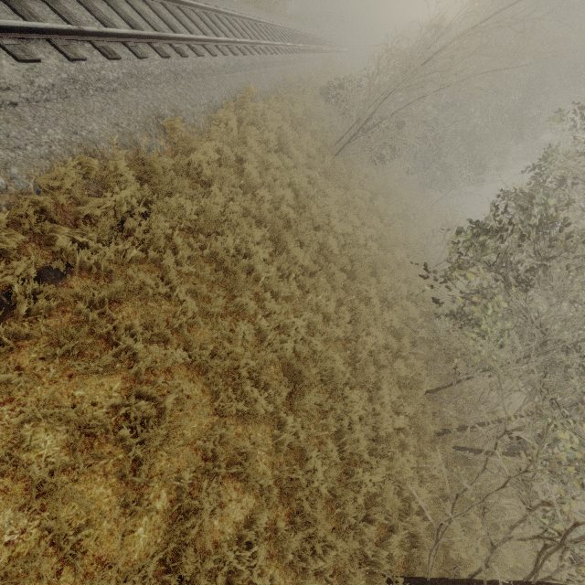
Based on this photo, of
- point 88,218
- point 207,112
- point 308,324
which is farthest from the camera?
point 207,112

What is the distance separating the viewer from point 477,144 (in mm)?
20281

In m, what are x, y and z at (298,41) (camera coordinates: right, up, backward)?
(0.45, 18.99, -22.14)

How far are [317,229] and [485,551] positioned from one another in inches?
368

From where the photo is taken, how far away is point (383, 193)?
643 inches

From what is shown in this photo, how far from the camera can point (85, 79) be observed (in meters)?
5.39

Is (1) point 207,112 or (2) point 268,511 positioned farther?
(1) point 207,112

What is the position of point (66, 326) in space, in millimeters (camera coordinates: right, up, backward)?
(-2751, -417, -3557)

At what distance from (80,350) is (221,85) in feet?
30.9

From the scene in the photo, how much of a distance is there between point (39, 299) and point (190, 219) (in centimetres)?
301

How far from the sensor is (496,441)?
419 cm

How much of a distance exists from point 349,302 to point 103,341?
5.90m

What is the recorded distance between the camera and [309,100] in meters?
17.0

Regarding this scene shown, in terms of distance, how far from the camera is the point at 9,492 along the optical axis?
2828mm

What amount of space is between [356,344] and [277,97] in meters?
11.6

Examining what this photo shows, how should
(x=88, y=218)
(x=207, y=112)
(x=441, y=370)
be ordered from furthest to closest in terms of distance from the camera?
(x=441, y=370) > (x=207, y=112) > (x=88, y=218)

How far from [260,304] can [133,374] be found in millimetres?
2933

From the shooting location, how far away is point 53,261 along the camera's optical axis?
4113 mm

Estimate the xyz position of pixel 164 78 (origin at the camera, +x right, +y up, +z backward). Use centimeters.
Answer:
(-321, 535, -730)

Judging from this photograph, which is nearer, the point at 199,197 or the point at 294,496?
the point at 294,496

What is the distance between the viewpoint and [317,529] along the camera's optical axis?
4191 millimetres

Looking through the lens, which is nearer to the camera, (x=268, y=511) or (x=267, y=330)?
(x=268, y=511)

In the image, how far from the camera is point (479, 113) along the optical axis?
64.5ft
